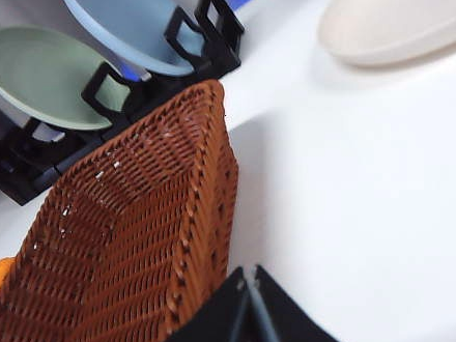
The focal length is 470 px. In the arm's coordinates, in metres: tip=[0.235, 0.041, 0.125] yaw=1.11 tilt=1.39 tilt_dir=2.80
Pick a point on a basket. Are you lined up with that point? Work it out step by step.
Basket: pixel (122, 256)
Spot straight below the gripper: below the image
Offset right in the image ≈ -0.180 m
Offset up in the image ≈ 0.204 m
Image right, in the arm's axes = (cos(yaw), sin(yaw)) = (cos(1.11), sin(1.11)) = (0.445, 0.896)
Image up, in the arm's axes = (-sin(yaw), cos(yaw)) = (-0.896, 0.445)
Move = offset right × image right + offset up × image up = -0.180 × (0.445, 0.896) + 0.204 × (-0.896, 0.445) = (-0.263, -0.071) m
Goal = tip + move = (0.235, 0.041) + (-0.263, -0.071) = (-0.028, -0.030) m
Distance to move = √((-0.263)² + (-0.071)²) = 0.272 m
Lined up (within 0.02 m)? 0.272 ≥ 0.02, so no
